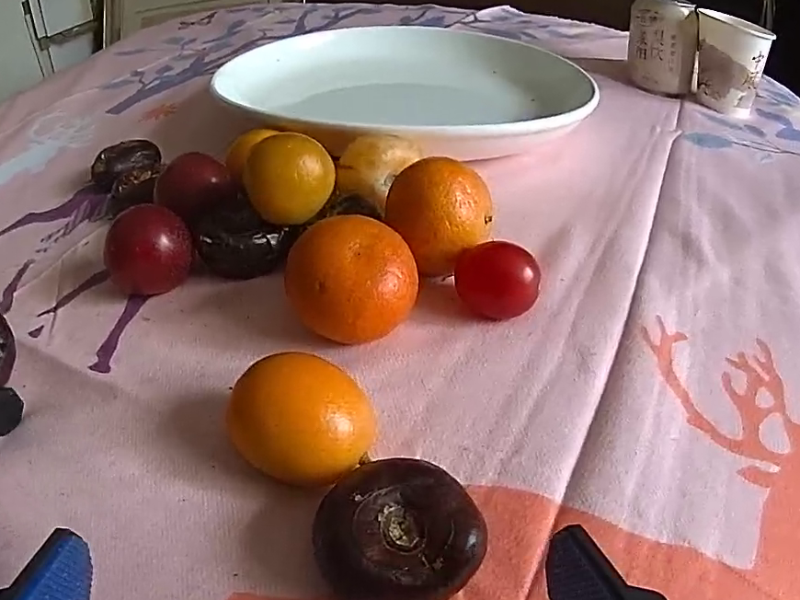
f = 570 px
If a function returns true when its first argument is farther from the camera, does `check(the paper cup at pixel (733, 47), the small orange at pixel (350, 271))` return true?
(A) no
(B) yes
(B) yes

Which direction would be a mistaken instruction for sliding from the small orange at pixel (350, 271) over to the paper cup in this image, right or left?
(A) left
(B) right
(A) left

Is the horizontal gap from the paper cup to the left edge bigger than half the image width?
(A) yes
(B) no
(A) yes

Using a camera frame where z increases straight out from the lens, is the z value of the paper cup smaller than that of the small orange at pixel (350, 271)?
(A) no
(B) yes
(A) no

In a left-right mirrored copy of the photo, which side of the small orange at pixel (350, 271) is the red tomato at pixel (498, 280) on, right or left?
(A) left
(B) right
(A) left

